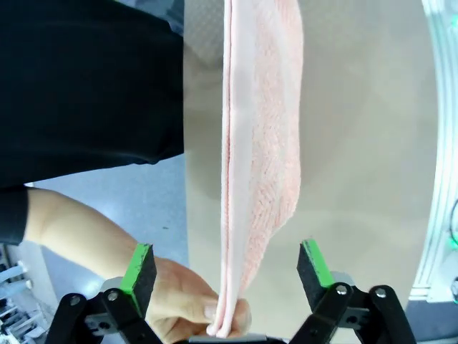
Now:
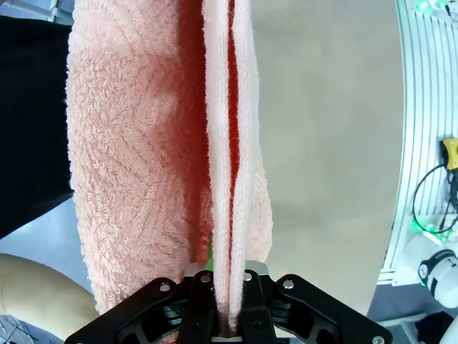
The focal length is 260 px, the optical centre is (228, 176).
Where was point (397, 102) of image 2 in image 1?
[431, 119]
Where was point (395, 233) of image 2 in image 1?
[433, 248]
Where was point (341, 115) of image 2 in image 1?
[379, 132]
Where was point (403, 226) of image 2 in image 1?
[441, 241]
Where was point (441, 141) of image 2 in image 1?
out of view
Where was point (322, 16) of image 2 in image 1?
[360, 39]
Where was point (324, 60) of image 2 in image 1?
[363, 82]
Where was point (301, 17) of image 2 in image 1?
[341, 41]
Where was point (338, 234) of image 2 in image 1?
[374, 245]
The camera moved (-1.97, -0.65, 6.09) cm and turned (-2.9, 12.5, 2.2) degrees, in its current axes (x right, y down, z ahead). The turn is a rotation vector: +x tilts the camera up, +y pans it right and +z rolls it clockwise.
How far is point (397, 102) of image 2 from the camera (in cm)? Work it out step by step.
Match in image 1: (431, 119)
Lens distortion: too large to triangulate
Depth by eye ≈ 43.9 cm
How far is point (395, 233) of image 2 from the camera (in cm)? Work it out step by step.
Match in image 1: (433, 248)
Lens distortion: too large to triangulate
Depth by eye ≈ 63.9 cm
